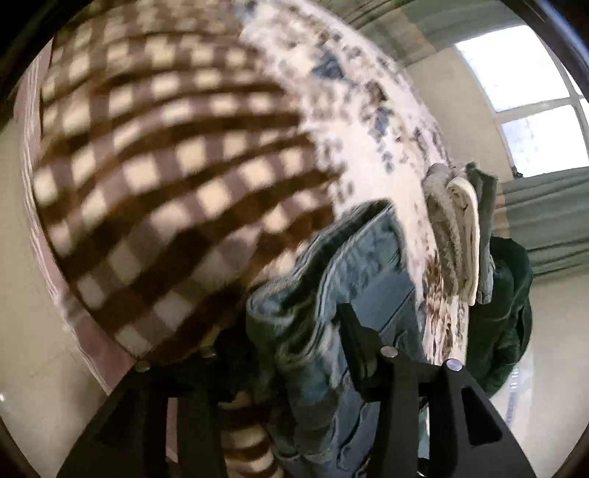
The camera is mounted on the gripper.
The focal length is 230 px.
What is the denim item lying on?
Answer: It is lying on a bed or similar surface covered with patterned fabric.
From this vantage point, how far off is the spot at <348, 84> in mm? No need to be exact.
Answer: I'd estimate 278 millimetres.
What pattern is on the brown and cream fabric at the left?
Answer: It has a checked pattern of brown and cream squares.
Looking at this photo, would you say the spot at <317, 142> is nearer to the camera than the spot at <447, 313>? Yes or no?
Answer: yes
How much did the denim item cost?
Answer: Can't tell from the photo.
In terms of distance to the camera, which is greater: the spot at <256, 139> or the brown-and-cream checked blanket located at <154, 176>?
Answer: Looks like the spot at <256, 139>.
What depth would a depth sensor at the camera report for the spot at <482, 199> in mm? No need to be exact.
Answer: It's about 338 millimetres away.
